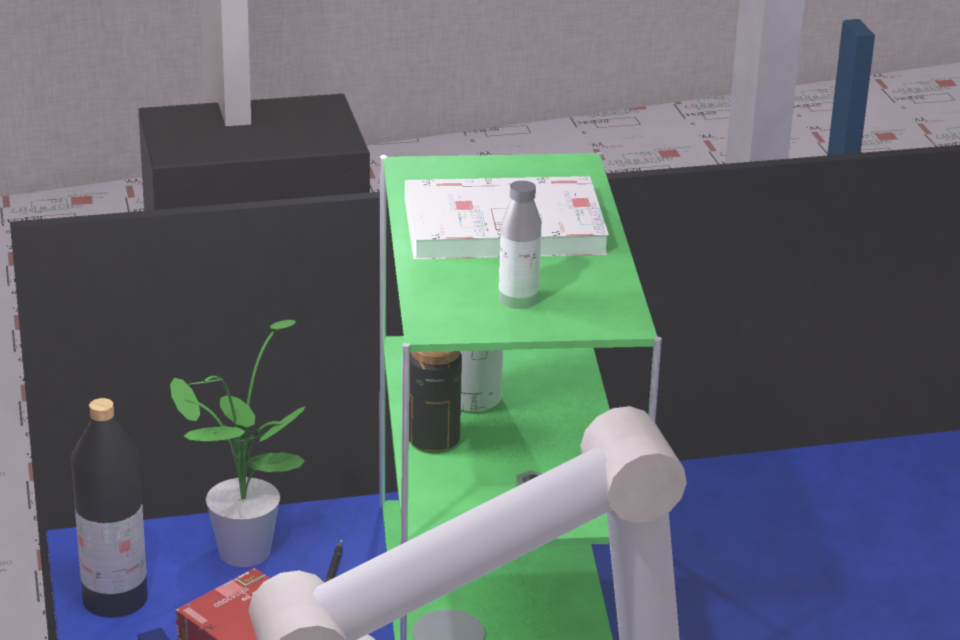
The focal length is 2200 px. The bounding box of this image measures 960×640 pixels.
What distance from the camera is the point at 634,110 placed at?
6.332 m

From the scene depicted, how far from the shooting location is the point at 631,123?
6254mm

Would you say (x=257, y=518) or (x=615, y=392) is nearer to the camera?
(x=257, y=518)

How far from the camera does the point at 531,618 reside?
296.1cm

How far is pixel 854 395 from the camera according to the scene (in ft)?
12.215

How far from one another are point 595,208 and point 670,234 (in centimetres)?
75.6

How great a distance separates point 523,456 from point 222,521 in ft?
1.551

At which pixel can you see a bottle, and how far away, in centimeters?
[109, 516], 287.5 centimeters

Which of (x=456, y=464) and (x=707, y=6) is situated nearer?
(x=456, y=464)

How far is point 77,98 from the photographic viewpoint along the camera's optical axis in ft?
18.717

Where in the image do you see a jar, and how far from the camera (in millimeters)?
(435, 400), 2759 millimeters

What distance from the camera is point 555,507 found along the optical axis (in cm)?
237.1

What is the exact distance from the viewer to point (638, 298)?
2601 millimetres

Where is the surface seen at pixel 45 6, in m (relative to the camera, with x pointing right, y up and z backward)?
(-1.099, 0.793, -5.554)

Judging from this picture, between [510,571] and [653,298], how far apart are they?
2.163 ft

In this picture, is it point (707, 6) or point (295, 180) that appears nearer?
point (295, 180)

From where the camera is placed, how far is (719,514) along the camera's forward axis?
3203mm

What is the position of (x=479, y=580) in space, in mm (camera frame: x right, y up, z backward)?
(-1, -360, -3033)

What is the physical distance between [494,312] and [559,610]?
58.5 cm
